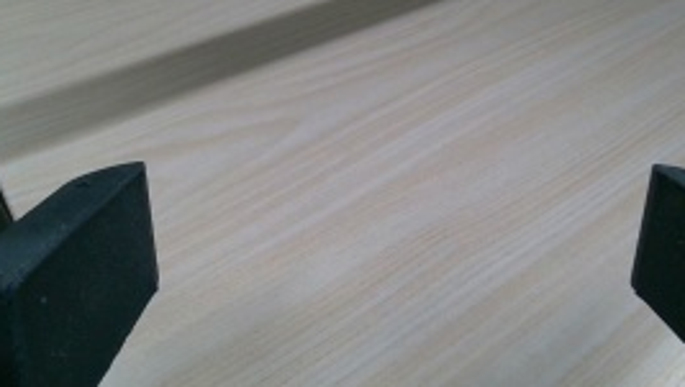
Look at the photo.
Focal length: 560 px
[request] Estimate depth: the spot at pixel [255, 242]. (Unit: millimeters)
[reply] Around 147 mm.
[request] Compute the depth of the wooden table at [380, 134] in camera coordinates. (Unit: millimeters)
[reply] It's about 181 mm away.
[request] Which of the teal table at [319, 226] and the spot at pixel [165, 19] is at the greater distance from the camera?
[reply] I can't answer that: there isn't a teal table in the photo.
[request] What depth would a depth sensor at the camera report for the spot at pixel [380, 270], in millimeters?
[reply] Its depth is about 139 mm.
